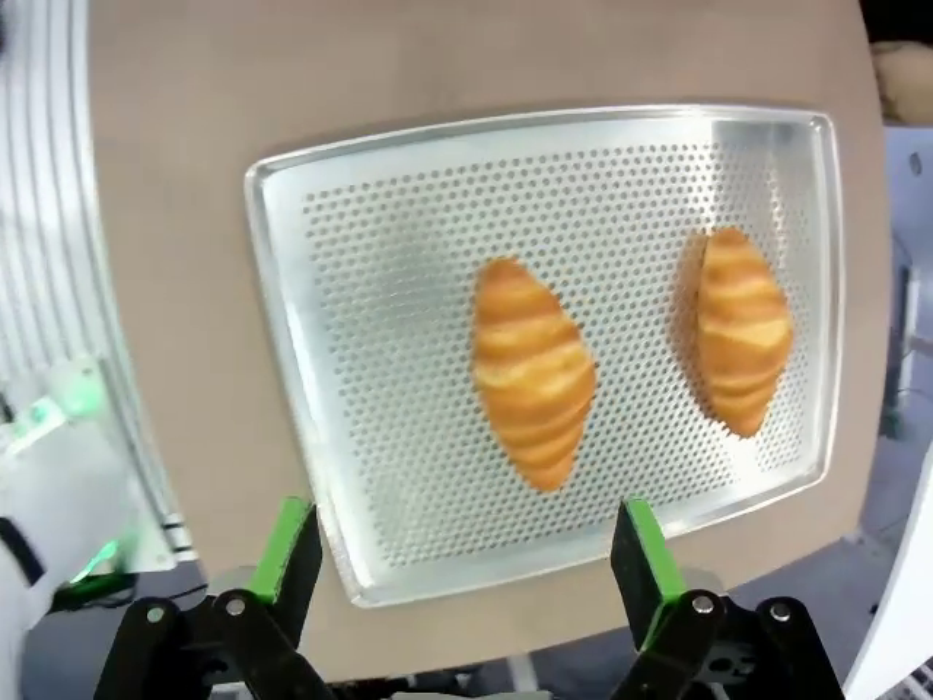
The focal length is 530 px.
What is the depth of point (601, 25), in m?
0.277
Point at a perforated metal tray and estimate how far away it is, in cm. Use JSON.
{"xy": [376, 229], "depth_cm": 29.6}
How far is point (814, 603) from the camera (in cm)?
166.7
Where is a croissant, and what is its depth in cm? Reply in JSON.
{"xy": [532, 363], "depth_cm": 28.1}
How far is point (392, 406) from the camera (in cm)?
32.5
